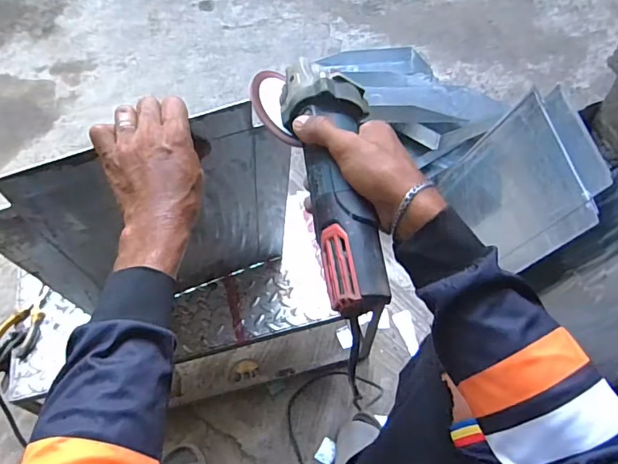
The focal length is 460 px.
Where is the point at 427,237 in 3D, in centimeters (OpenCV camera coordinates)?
(9.2, 0.5, 36.2)

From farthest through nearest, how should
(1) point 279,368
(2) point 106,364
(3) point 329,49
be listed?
(3) point 329,49 → (1) point 279,368 → (2) point 106,364

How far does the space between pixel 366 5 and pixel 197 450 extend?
5.803 ft

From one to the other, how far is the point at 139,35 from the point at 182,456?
157.0cm

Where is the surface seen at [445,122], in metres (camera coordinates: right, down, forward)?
(0.414, -0.332, 1.408)

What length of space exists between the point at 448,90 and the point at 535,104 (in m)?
0.571

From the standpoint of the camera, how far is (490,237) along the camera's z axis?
45.63 inches

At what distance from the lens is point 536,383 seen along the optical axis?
31.9 cm

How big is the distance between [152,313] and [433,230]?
230 millimetres

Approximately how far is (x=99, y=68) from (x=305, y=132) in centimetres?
164.5

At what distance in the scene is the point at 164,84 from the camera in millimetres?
1672

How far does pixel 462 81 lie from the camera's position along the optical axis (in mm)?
1720

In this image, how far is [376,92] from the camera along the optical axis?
1476 mm

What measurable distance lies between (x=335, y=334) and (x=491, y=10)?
159.3 centimetres

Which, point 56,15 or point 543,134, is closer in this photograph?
point 543,134

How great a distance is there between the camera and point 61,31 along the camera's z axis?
1.874 m

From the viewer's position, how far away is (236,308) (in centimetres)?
88.1

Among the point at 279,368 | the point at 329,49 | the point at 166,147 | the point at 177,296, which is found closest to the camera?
the point at 166,147

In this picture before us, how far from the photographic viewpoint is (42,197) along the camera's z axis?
0.478 meters

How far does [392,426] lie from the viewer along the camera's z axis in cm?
53.0

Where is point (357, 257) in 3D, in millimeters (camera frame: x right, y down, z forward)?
(38, 20, 370)

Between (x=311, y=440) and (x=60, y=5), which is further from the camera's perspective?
(x=60, y=5)

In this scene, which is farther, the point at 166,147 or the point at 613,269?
the point at 613,269
